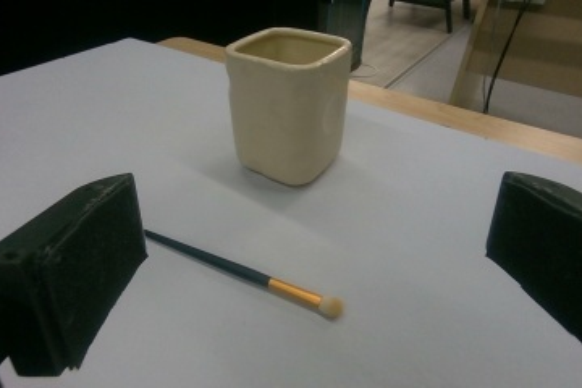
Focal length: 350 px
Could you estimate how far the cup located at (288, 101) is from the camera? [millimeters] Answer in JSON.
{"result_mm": 251}
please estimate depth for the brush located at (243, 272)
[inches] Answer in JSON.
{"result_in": 9.3}
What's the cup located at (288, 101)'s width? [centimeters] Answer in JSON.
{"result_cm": 9.5}
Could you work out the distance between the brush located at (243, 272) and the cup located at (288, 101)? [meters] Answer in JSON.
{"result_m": 0.124}
